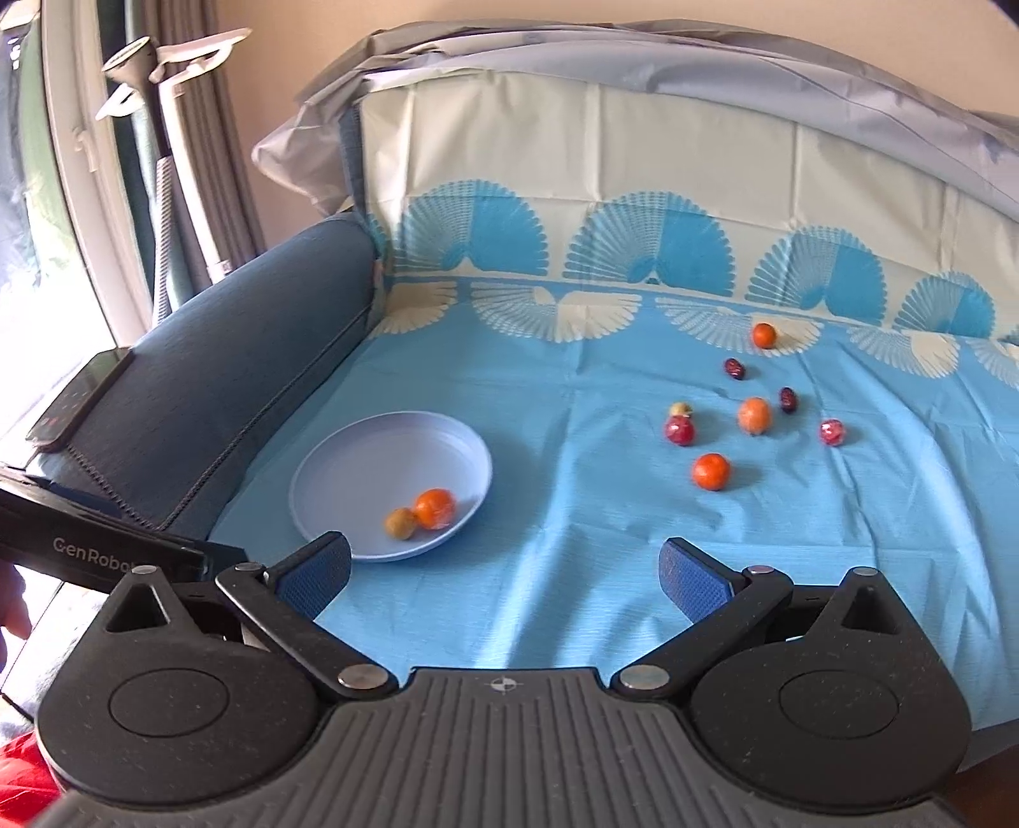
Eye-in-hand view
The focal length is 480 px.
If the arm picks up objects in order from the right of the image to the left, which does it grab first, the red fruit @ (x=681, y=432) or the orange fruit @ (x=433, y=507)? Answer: The red fruit
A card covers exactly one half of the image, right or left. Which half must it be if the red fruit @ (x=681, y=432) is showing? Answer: Left
